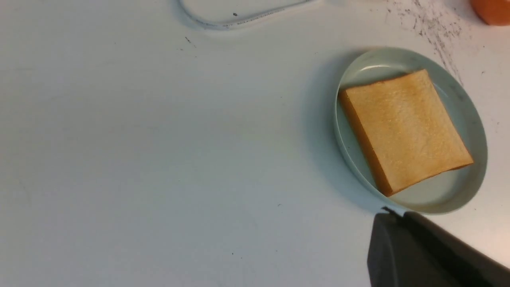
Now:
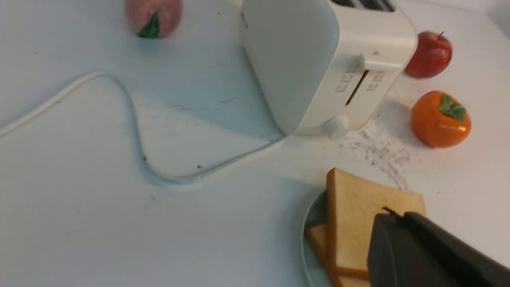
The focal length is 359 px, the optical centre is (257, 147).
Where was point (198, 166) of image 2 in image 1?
[234, 14]
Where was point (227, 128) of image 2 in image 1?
out of view
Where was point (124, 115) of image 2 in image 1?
out of view
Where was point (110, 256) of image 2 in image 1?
[146, 90]
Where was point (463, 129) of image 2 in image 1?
out of view
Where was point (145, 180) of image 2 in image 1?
[179, 22]
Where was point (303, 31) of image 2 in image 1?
out of view
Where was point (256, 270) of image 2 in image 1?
[286, 122]
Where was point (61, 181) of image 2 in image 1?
[95, 12]
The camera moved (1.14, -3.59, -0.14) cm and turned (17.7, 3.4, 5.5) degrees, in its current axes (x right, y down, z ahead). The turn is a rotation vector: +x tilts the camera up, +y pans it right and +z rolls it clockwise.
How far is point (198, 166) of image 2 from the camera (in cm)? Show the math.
In image 1: (234, 14)
Lens distortion: small
Without the rotation = (234, 14) rotated by (-17.7, -3.4, -5.5) degrees = (208, 134)
Parallax in y = 134 − 166 = -32 px
Pixels from centre = 134 − 147 = -13 px
Depth = (focal length × move down − pixels from centre × move ahead) / parallax = (359 × (-3.59) − (-13) × (-0.14)) / (-32) = (-1288.81 − 1.82) / (-32) = -1290.63 / (-32) = 40.3 cm
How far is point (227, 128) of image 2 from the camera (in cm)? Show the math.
In image 1: out of view, so can't triangulate
Estimated depth ≈ 45.2 cm
